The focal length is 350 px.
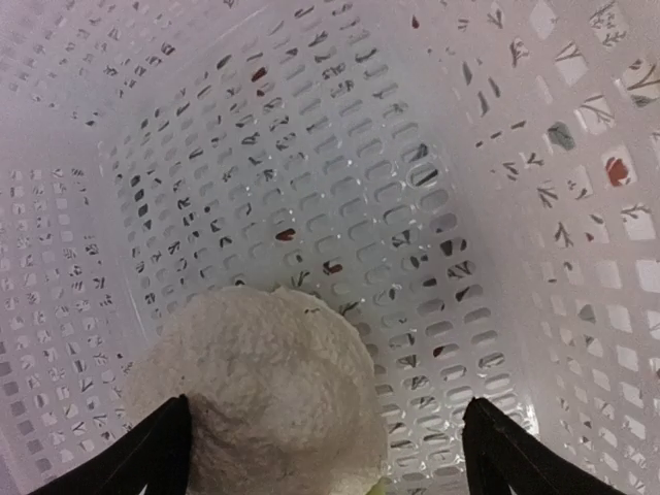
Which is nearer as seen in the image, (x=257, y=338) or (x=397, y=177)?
(x=257, y=338)

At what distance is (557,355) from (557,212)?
2.24 inches

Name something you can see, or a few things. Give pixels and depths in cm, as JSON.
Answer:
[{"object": "cauliflower", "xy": [273, 397], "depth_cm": 9.7}]

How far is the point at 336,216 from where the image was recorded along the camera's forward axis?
0.476ft

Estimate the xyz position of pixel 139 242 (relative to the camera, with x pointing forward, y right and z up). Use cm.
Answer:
(18.7, -11.0, 0.0)

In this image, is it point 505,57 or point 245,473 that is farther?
point 505,57

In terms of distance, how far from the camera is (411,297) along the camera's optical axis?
0.447ft

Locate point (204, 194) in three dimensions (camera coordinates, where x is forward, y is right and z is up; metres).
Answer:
(0.168, -0.061, 0.024)

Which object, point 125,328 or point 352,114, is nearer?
point 352,114

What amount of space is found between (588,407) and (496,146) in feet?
0.39

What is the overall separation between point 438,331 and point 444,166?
65 mm

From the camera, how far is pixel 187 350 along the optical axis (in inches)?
3.99

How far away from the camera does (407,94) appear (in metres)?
0.13

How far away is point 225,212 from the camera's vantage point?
0.538ft

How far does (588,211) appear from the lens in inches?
4.31

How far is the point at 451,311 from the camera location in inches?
5.16

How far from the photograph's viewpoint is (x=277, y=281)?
0.16m

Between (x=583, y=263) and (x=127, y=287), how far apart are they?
0.24m
